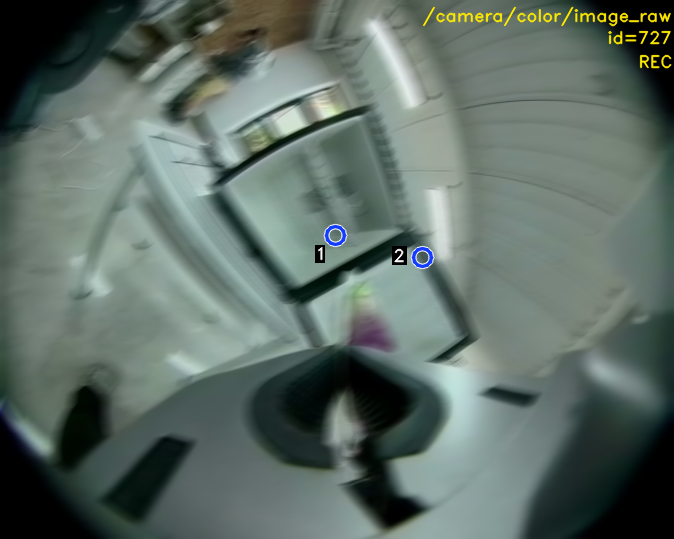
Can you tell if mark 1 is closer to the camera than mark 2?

Nope

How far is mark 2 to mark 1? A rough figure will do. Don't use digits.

Thirty-seven centimetres

